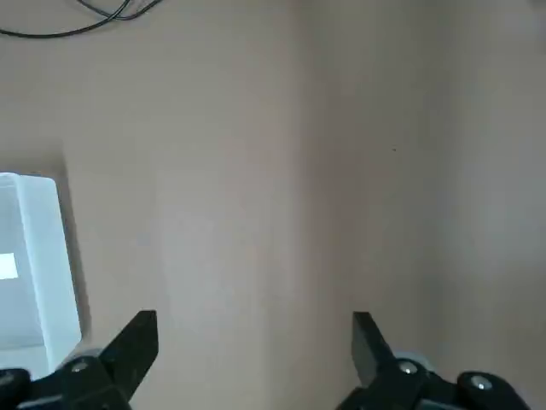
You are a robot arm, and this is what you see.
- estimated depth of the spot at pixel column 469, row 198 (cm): 59.5
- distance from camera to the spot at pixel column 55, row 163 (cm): 57.0
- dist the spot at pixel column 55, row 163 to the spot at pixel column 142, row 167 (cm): 15.1
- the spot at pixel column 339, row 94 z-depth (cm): 57.2
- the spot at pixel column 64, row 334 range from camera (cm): 54.4
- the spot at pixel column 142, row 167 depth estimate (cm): 57.5
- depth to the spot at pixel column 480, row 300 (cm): 61.5
